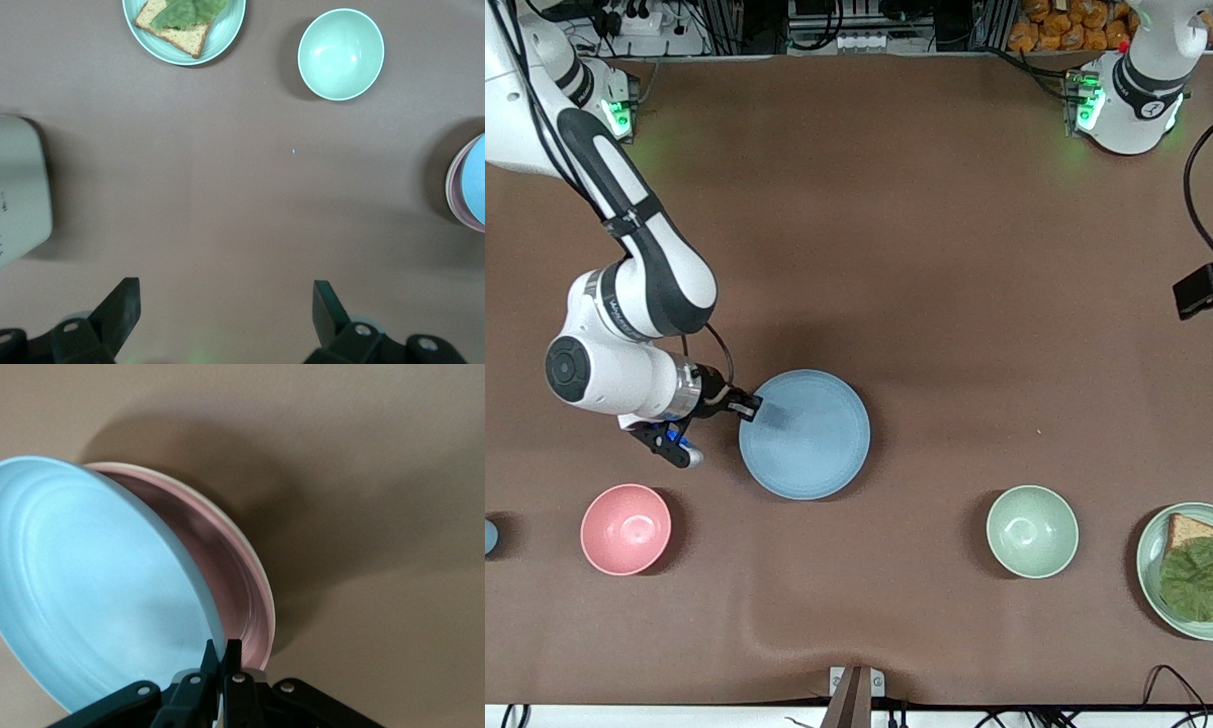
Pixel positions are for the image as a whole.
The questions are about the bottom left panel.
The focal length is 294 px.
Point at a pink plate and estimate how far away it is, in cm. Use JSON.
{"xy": [242, 592], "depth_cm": 18.2}
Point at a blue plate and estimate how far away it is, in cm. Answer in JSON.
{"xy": [99, 599], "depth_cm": 18.2}
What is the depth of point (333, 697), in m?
0.23
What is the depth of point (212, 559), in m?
0.18
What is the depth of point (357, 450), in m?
0.15
